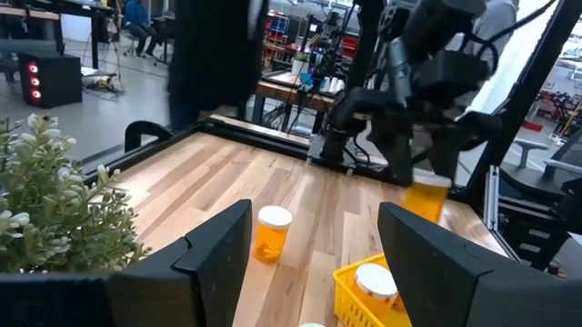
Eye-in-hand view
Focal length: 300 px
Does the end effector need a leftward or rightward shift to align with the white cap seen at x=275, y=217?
I'm going with left.
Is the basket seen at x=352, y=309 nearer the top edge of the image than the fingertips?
No.
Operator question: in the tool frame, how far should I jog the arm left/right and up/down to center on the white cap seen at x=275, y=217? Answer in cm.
The sideways and vertical offset from the gripper's axis to the white cap seen at x=275, y=217 is 3.3 cm to the left and 13.7 cm down.
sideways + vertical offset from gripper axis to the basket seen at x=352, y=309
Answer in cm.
In the tool frame, pointing the fingers straight at the basket seen at x=352, y=309 calls for a shift of 5.2 cm to the right and 19.3 cm down.
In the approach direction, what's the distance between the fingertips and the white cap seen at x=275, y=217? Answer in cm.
Looks like 23.9 cm.
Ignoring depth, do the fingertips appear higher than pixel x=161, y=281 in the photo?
Yes.
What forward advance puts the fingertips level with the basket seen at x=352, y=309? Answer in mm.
Roughly 143 mm.
